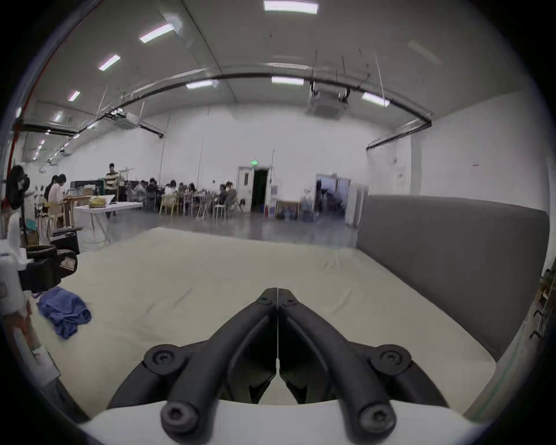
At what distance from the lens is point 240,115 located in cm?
669.6

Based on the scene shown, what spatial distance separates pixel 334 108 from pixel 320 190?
4.760 meters

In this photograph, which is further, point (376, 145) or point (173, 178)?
point (173, 178)

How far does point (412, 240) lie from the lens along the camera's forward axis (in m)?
0.737

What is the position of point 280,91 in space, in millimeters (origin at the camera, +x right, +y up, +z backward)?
(100, 5547, -5528)

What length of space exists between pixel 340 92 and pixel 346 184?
4.411 metres

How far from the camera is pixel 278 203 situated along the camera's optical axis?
6.945 metres

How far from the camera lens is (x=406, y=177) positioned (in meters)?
6.100

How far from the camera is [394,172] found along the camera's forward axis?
7.014 meters

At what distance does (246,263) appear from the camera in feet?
2.978

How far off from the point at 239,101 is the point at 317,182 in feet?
18.247

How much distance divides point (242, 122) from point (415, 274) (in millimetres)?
8277

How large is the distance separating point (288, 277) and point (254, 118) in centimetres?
796.9

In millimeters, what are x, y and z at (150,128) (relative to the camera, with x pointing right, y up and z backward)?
(-6235, 4639, -5596)

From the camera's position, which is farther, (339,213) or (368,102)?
(339,213)

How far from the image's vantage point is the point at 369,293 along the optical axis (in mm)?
668

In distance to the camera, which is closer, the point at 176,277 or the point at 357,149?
the point at 176,277

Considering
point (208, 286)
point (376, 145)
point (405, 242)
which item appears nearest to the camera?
point (208, 286)

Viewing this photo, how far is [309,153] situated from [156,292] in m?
7.650

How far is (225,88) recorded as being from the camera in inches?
194.06

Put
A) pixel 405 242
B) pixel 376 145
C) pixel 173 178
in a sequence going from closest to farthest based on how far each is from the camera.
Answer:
pixel 405 242, pixel 376 145, pixel 173 178

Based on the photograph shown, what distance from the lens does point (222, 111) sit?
6.634 m

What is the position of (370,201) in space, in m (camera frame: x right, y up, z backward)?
(0.786, 0.182, -1.245)
